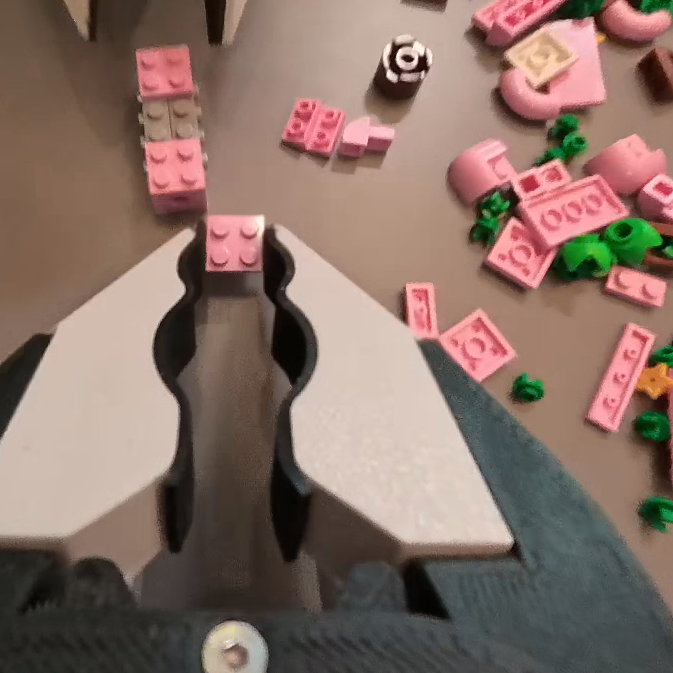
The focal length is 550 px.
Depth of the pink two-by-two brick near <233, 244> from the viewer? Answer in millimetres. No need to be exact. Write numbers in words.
One hundred forty-eight millimetres
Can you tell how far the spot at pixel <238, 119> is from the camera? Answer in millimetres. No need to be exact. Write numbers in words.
One hundred seventy-one millimetres
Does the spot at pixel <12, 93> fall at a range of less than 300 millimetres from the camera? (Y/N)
Y
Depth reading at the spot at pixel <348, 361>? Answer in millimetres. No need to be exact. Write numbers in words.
Ninety-two millimetres
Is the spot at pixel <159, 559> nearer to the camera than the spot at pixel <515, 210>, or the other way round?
The spot at pixel <159, 559>
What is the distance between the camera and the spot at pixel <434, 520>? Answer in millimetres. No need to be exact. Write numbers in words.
Seventy-two millimetres
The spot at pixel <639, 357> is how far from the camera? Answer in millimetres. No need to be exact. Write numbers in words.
One hundred seventy-seven millimetres
